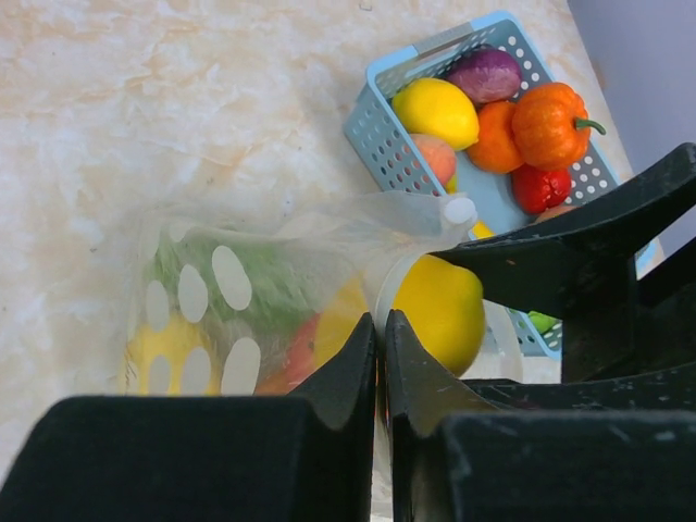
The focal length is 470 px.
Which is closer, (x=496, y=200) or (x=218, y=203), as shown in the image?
(x=218, y=203)

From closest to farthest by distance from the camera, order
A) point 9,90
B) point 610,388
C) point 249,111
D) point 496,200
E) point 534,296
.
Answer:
point 610,388
point 534,296
point 9,90
point 249,111
point 496,200

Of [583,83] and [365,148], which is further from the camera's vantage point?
[583,83]

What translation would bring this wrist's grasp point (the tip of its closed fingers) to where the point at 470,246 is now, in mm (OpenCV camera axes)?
(42, -26, 55)

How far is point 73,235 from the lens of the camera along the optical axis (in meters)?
0.35

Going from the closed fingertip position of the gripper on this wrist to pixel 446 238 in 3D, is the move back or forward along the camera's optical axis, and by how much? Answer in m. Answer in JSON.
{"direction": "forward", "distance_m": 0.062}

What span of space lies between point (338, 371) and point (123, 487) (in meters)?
0.07

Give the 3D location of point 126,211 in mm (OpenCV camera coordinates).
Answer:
(-166, -37, 366)

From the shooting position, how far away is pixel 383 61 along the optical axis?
0.39 m

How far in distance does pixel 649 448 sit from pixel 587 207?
0.580 ft

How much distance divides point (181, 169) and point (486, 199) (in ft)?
1.00

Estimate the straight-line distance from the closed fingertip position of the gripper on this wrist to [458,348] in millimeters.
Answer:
47

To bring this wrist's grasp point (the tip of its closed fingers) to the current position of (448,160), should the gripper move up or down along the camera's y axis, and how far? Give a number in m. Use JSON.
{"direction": "up", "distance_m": 0.109}

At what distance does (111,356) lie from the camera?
1.115ft

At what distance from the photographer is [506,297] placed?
0.723 ft

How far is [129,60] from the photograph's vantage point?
39.5 cm

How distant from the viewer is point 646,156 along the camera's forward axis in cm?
66.5

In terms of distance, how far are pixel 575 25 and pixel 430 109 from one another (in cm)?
39.0

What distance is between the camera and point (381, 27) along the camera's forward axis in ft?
1.66

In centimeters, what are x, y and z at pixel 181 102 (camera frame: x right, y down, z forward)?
(-13.9, -13.2, 40.2)

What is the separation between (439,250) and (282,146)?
26.3cm

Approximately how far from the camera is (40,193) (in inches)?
13.69

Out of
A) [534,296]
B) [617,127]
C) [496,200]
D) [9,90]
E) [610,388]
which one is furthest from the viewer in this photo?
[617,127]

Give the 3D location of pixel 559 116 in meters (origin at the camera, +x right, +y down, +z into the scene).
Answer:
(0.195, -0.133, 0.417)

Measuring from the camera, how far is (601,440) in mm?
31

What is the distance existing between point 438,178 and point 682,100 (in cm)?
44.9

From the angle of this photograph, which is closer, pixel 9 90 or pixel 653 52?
pixel 9 90
